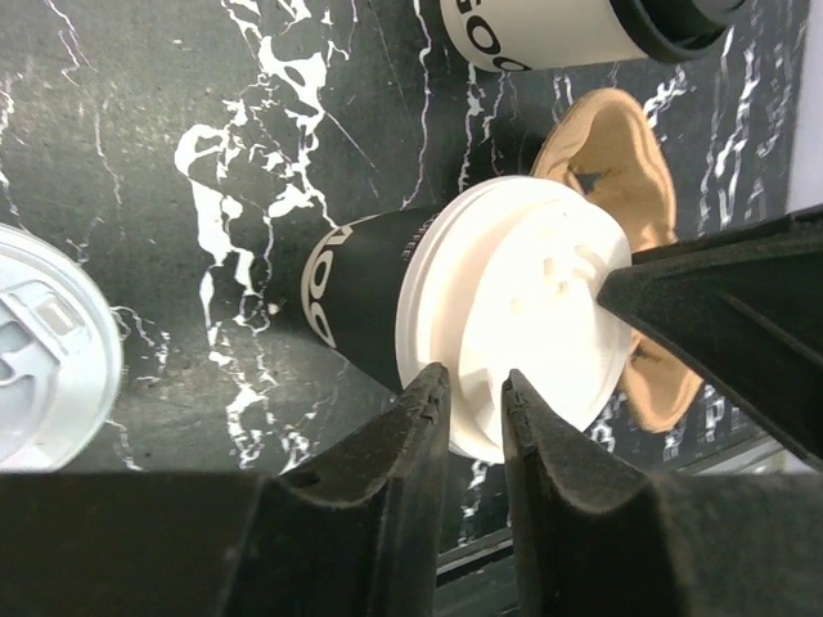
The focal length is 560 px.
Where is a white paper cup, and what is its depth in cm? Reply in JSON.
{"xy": [543, 30], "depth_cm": 22.3}
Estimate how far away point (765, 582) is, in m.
0.03
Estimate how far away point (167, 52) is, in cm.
19.4
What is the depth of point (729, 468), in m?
0.53
